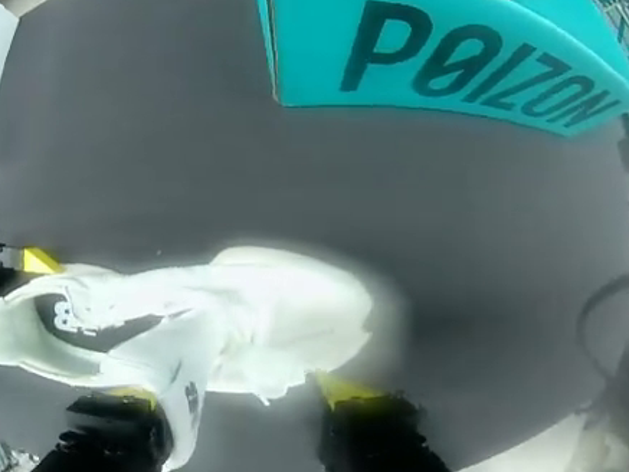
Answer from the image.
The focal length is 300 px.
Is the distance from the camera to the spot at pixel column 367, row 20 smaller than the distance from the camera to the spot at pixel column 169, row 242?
Yes.
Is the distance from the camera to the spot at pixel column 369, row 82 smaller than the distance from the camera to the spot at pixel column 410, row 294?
Yes.
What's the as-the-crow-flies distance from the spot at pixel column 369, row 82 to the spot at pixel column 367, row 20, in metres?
0.074m.
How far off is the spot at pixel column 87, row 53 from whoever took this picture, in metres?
0.229m.
